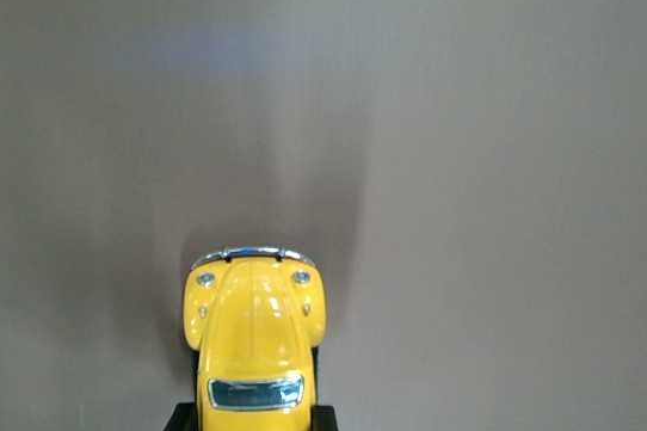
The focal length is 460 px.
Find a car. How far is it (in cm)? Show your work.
Position in the image: (254, 300)
Edges: (196, 392), (315, 392)
Apparent size = 315 - 196 = 119 px
Physical size ≈ 3.8 cm
Depth = focal length × physical size / apparent size = 460 × 3.8 / 119 = 14.7 cm
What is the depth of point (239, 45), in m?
0.15
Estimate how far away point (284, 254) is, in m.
0.16
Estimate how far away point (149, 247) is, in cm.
15.8
